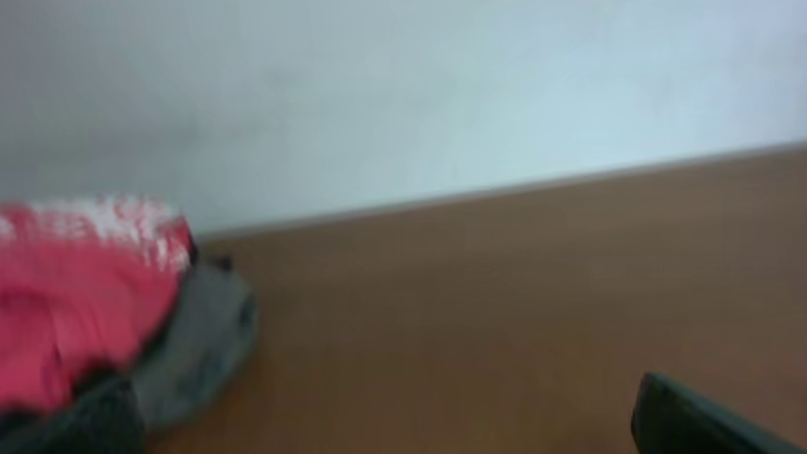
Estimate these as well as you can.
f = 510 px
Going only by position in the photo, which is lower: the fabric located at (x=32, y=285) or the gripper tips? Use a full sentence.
The gripper tips are lower in the photo.
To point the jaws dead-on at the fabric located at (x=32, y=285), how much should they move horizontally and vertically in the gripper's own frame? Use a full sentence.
Move the gripper 209 millimetres to the left and 90 millimetres down.
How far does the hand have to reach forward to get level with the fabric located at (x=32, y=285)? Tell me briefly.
Roughly 177 millimetres ahead of the tips.
